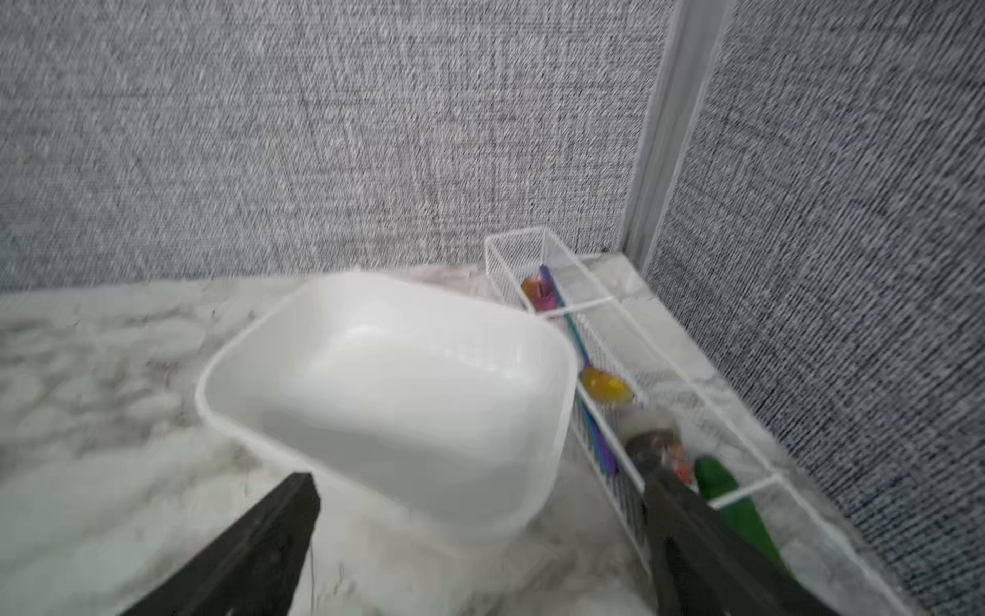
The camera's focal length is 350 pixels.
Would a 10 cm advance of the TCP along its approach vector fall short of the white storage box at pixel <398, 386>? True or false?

True

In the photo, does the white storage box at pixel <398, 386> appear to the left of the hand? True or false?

True

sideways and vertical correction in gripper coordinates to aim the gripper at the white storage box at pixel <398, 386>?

Left by 7.6 cm, down by 11.4 cm

